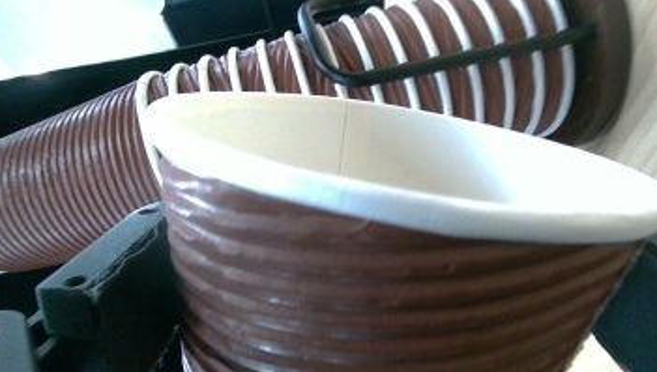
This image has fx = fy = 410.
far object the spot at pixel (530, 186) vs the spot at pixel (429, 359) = the spot at pixel (530, 186)
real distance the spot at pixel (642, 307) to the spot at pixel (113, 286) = 8.8 cm
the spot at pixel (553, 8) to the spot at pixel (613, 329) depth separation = 9.7 cm
